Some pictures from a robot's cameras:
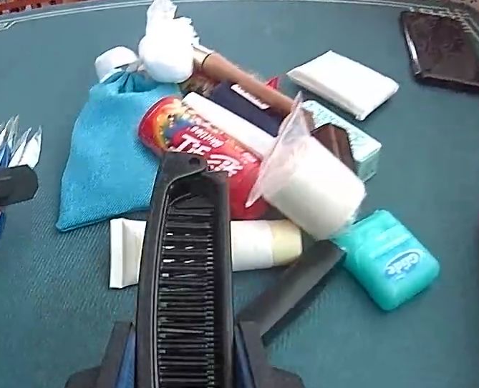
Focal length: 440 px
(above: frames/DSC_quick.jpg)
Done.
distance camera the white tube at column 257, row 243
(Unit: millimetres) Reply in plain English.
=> 216 millimeters.
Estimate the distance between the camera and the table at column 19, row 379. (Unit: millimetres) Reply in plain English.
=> Somewhere near 180 millimeters.
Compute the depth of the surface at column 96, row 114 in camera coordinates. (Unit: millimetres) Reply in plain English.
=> About 283 millimeters from the camera.
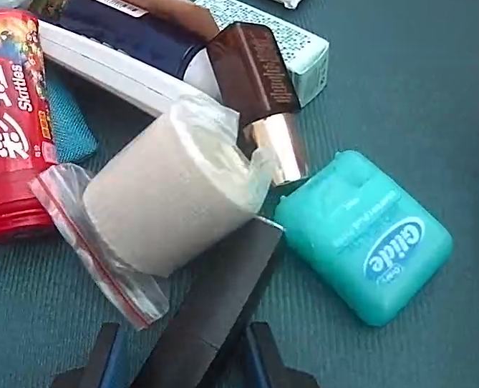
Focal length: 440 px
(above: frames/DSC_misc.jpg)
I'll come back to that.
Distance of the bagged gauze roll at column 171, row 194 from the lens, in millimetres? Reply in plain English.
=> It's roughly 112 millimeters from the lens.
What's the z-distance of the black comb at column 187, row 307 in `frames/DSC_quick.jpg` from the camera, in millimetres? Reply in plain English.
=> The depth is 115 millimeters.
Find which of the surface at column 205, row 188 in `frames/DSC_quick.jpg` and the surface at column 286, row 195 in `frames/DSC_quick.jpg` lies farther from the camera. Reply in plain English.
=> I think the surface at column 286, row 195 in `frames/DSC_quick.jpg`.
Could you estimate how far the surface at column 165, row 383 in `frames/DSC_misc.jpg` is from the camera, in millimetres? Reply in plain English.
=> About 107 millimeters.
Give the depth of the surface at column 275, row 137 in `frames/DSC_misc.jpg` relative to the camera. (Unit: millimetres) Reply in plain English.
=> Looks like 142 millimeters.
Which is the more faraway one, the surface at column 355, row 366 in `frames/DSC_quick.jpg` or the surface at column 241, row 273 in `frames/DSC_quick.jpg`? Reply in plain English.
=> I'd go with the surface at column 241, row 273 in `frames/DSC_quick.jpg`.
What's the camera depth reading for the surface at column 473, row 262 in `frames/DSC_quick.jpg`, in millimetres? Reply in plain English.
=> Approximately 224 millimeters.
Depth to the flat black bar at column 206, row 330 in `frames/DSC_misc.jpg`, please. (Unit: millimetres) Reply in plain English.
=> About 115 millimeters from the camera.
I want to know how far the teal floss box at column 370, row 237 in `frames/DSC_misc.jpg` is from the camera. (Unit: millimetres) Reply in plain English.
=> Depth: 126 millimeters.
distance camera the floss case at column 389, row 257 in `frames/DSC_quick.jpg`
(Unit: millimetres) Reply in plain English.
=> The camera is 210 millimeters from the floss case at column 389, row 257 in `frames/DSC_quick.jpg`.
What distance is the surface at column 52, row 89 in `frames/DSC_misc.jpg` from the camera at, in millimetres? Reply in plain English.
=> The camera is 169 millimeters from the surface at column 52, row 89 in `frames/DSC_misc.jpg`.
